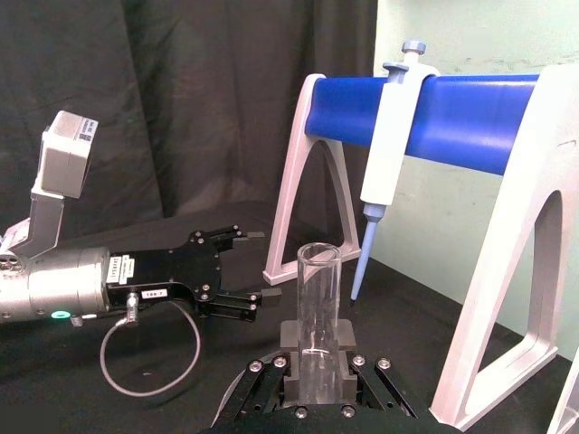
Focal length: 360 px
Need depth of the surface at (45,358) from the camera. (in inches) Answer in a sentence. Along the camera's viewing axis, the surface at (45,358) is 14.8in out.
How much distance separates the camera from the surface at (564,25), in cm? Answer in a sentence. The range from the camera to the surface at (564,25) is 52.2cm.
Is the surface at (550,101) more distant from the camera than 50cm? no
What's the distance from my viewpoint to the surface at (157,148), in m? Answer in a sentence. The camera is separated from the surface at (157,148) by 0.694m.
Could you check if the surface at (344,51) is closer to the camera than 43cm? no
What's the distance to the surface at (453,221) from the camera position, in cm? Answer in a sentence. The depth of the surface at (453,221) is 76.3cm.
